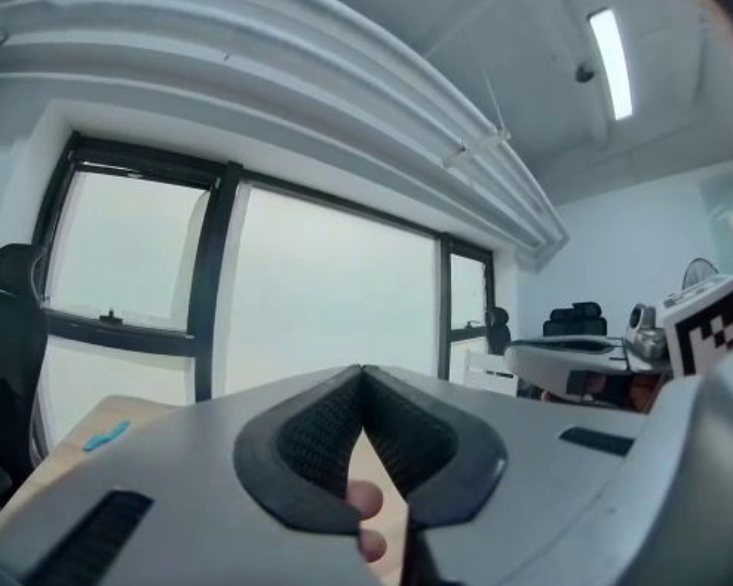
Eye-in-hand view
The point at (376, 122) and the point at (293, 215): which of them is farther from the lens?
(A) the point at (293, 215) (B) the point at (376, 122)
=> A
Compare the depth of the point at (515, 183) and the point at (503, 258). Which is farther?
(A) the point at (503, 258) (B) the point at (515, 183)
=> A
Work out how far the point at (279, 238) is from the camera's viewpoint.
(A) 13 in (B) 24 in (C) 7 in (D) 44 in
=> D
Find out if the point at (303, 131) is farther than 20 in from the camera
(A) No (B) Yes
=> B
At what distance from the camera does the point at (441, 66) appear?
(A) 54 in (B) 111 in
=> A
